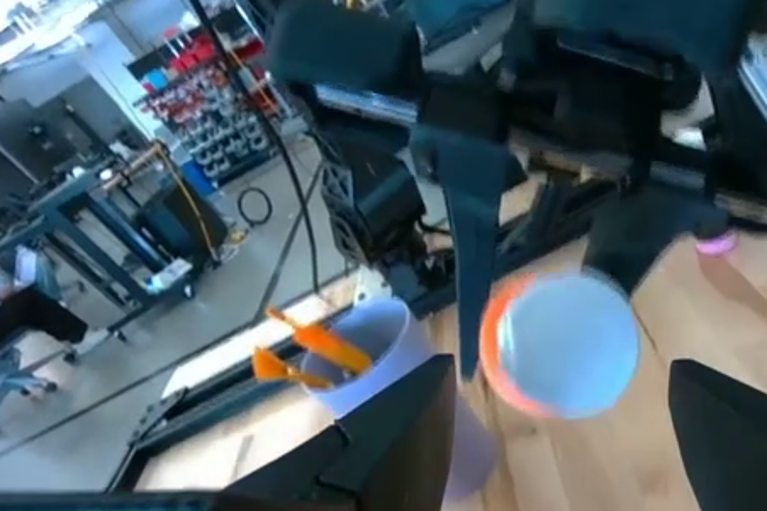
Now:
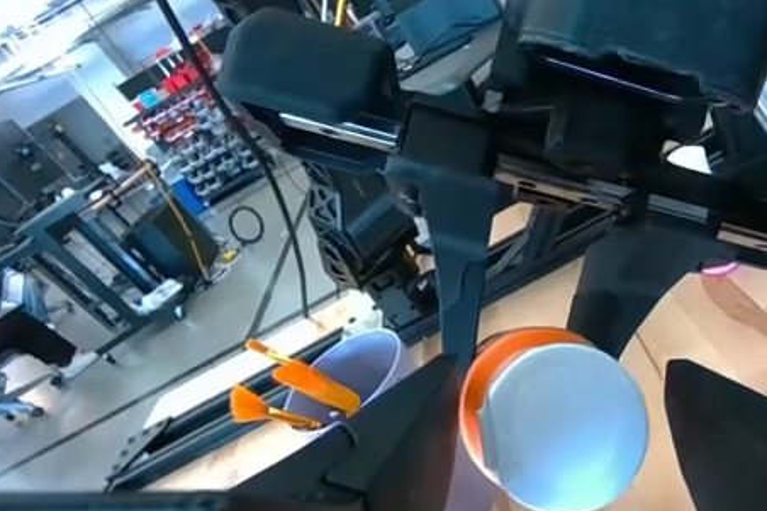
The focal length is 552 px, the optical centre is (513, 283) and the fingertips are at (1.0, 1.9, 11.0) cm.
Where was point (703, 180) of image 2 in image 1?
[699, 153]
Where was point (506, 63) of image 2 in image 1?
[519, 46]
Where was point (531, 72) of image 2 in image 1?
[541, 53]
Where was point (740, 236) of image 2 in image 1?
[733, 199]
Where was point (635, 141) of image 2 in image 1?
[635, 113]
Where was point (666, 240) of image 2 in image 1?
[667, 204]
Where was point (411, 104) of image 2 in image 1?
[431, 82]
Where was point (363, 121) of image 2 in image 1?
[391, 93]
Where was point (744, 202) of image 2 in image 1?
[736, 171]
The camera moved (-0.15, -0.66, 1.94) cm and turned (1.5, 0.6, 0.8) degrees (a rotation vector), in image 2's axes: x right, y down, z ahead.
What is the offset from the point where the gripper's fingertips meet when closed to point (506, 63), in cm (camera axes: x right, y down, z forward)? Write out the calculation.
Match in image 1: (519, 46)
Lens distortion: small
Corrected for the turn = (519, 46) rotated by (-1.5, -0.6, -0.8) degrees = (510, 63)
Shift in x = 510 − 506 = 4 px, too small to triangulate
Depth by eye ≈ 14.5 cm
Right of the camera = (x − centre x) × depth ÷ focal length = (506 − 513) × 14.5 ÷ 552 = -0.2 cm
Down from the camera = (y − centre y) × depth ÷ focal length = (63 − 283) × 14.5 ÷ 552 = -5.8 cm
From the fingertips = (right, down, depth) − fingertips = (-0.2, -5.8, 14.5) − (1.0, 1.9, 11.0) = (-1.2, -7.7, 3.5) cm
Between the fingers? no
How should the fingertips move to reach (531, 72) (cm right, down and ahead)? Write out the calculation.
Match in image 1: (541, 53)
Lens distortion: small
Corrected for the turn = (541, 53) rotated by (-1.5, -0.6, -0.8) degrees = (532, 70)
Shift in y = 70 − 72 = -2 px, too small to triangulate
Depth by eye ≈ 14.1 cm
Right of the camera = (x − centre x) × depth ÷ focal length = (531 − 513) × 14.1 ÷ 552 = 0.5 cm
Down from the camera = (y − centre y) × depth ÷ focal length = (72 − 283) × 14.1 ÷ 552 = -5.4 cm
From the fingertips = (right, down, depth) − fingertips = (0.5, -5.4, 14.1) − (1.0, 1.9, 11.0) = (-0.5, -7.3, 3.1) cm
Between the fingers? no
